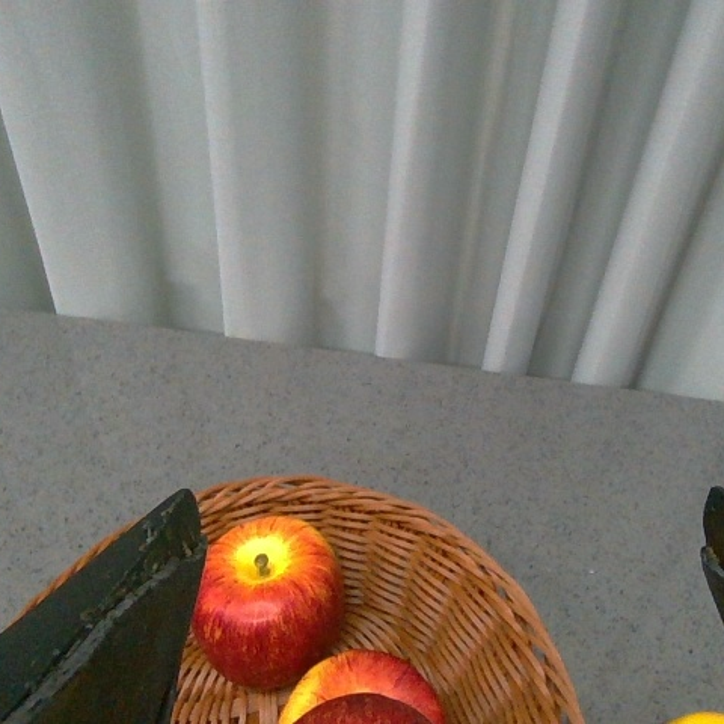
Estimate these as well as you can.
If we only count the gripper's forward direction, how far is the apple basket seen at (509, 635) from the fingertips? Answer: 9.6 centimetres
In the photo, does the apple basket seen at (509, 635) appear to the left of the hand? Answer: no
